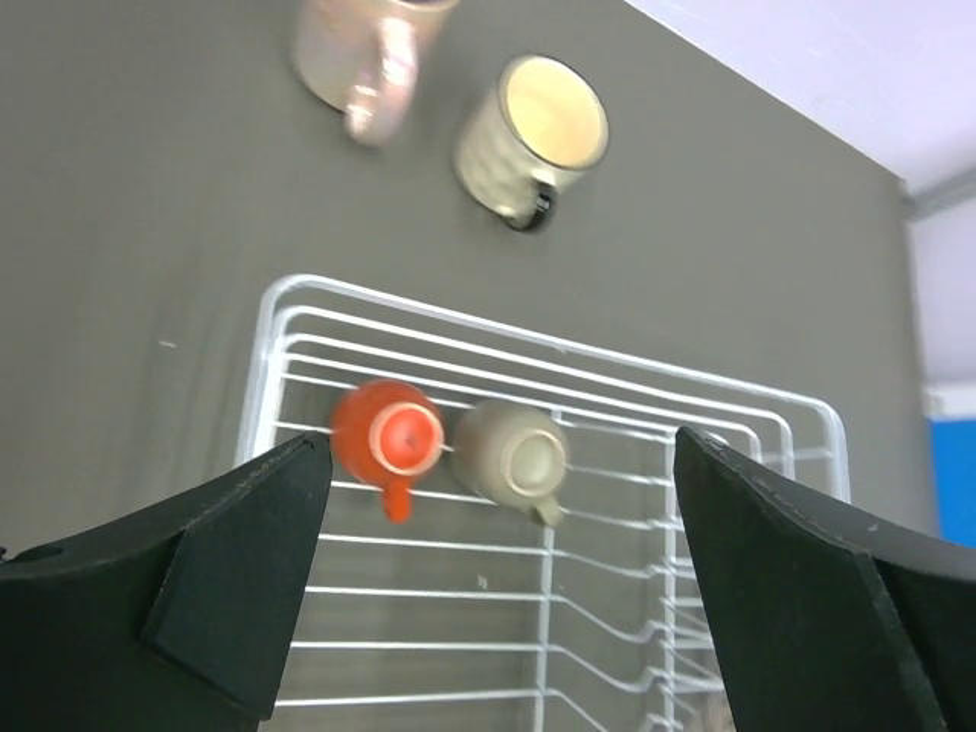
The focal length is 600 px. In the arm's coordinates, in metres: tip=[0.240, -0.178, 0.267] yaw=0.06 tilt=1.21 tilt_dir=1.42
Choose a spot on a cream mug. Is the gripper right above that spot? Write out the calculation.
Cream mug: pixel (537, 156)
Spot straight below the gripper: (303, 501)
Gap right in the image ≈ 0.116 m
Gap up in the image ≈ 0.225 m
Image right, in the arm's axes = (cos(yaw), sin(yaw)) = (cos(0.06), sin(0.06)) = (0.998, 0.060)
Image up, in the arm's axes = (-sin(yaw), cos(yaw)) = (-0.060, 0.998)
Move = gap right · image right + gap up · image up = 0.116 · (0.998, 0.060) + 0.225 · (-0.060, 0.998) = (0.102, 0.232) m
New position = tip + move = (0.240, -0.178) + (0.102, 0.232) = (0.342, 0.054) m
Distance to move = √(0.102² + 0.232²) = 0.253 m
Lined up (within 0.02 m)? 0.253 ≥ 0.02, so no
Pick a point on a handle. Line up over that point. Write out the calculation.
Handle: pixel (543, 209)
Spot straight below the gripper: (303, 501)
Gap right in the image ≈ 0.129 m
Gap up in the image ≈ 0.196 m
Image right, in the arm's axes = (cos(yaw), sin(yaw)) = (cos(0.06), sin(0.06)) = (0.998, 0.060)
Image up, in the arm's axes = (-sin(yaw), cos(yaw)) = (-0.060, 0.998)
Move = gap right · image right + gap up · image up = 0.129 · (0.998, 0.060) + 0.196 · (-0.060, 0.998) = (0.117, 0.203) m
New position = tip + move = (0.240, -0.178) + (0.117, 0.203) = (0.357, 0.025) m
Distance to move = √(0.117² + 0.203²) = 0.234 m
Lined up to begin with (within 0.02 m)? 0.234 ≥ 0.02, so no
